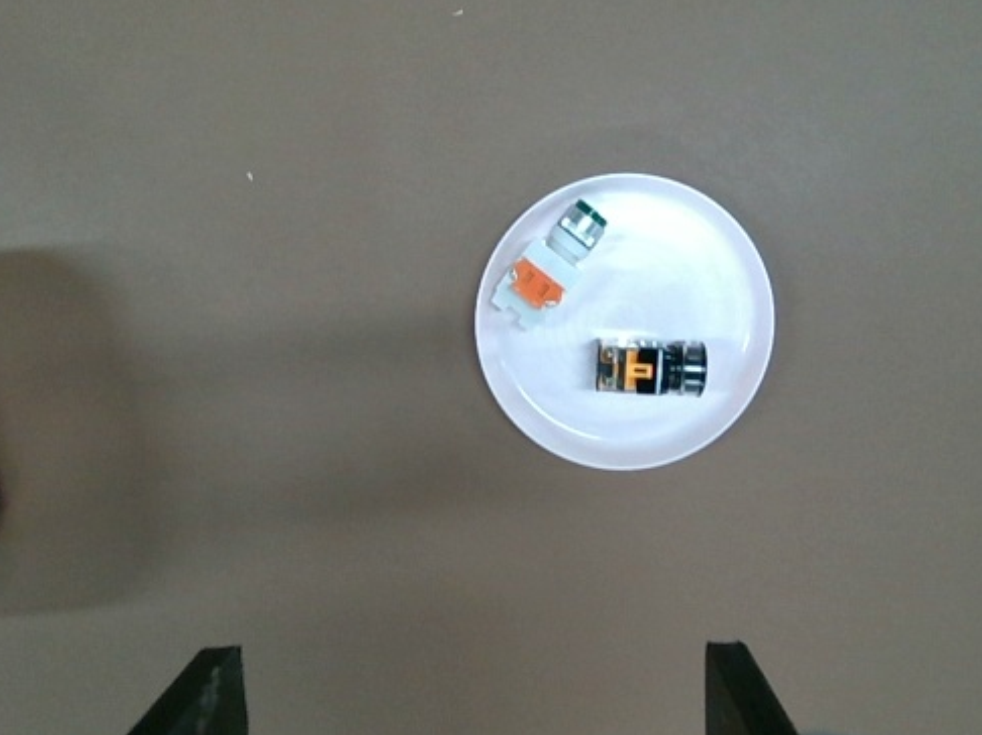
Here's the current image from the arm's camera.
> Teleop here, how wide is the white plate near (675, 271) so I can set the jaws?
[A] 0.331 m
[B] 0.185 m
[B]
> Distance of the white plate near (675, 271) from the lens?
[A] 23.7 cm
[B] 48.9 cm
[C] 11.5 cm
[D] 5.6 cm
[B]
